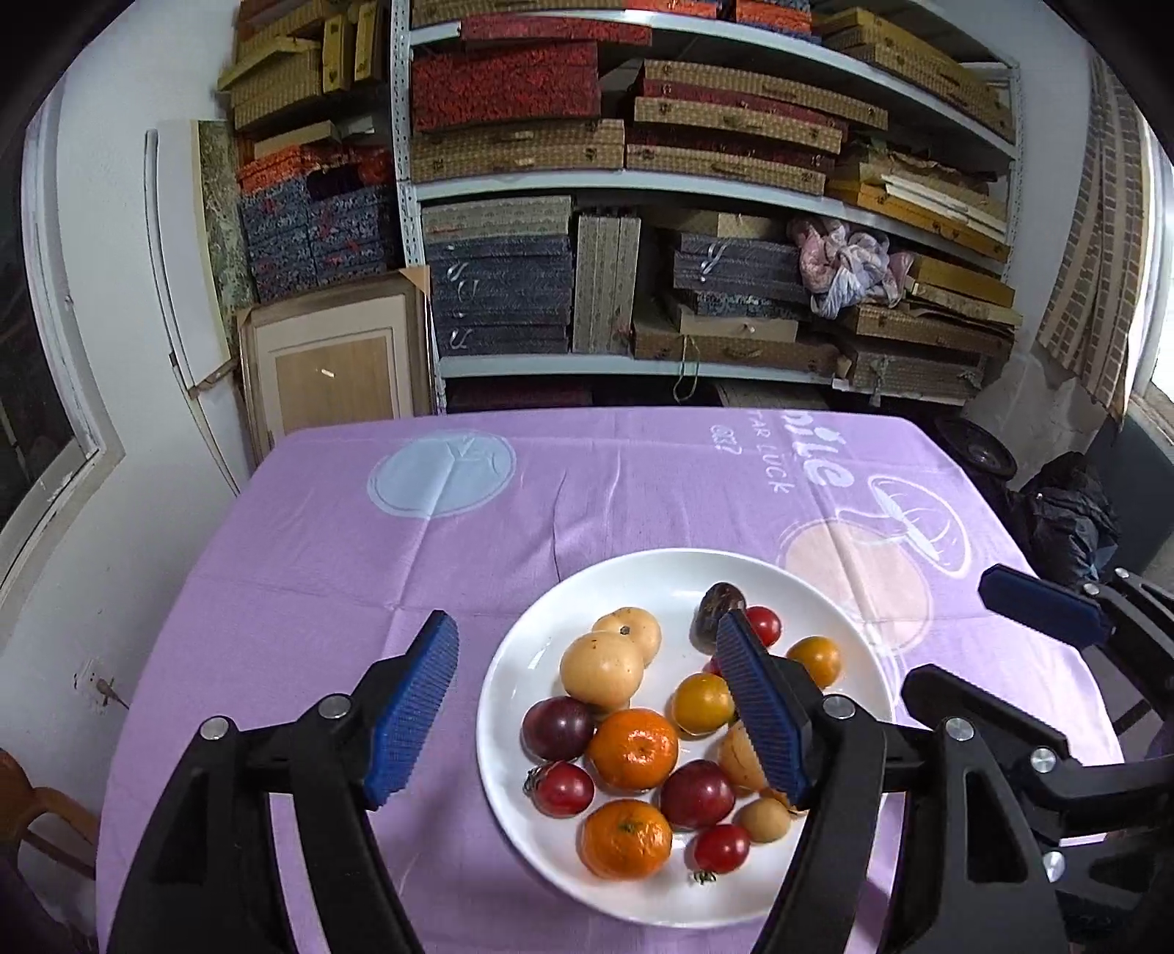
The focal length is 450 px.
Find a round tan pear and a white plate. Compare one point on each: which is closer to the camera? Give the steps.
Round tan pear: pixel (637, 624), depth ≈ 27.7 cm
White plate: pixel (662, 581), depth ≈ 32.5 cm
Comparison: 27.7 < 32.5
Answer: round tan pear
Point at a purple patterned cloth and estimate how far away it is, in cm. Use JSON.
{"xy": [360, 528], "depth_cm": 40.3}
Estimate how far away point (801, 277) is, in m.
1.04
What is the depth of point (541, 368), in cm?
125.9
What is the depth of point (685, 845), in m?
0.20
